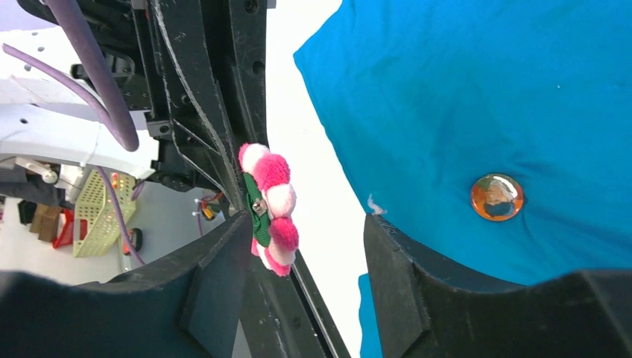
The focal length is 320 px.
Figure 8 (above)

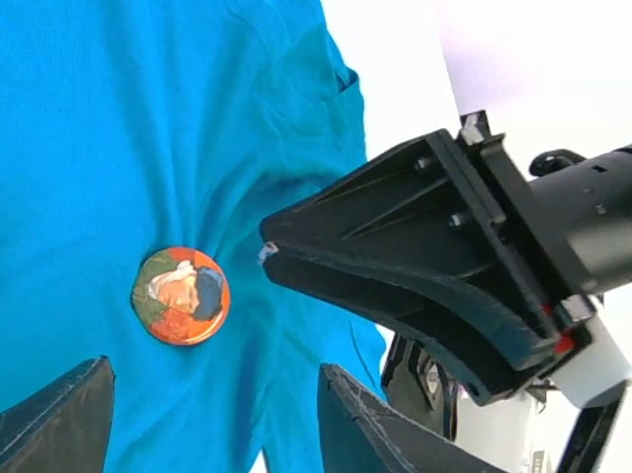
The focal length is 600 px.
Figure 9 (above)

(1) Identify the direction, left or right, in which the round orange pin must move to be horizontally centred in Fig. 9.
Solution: Right
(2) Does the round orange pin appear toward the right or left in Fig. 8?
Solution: Right
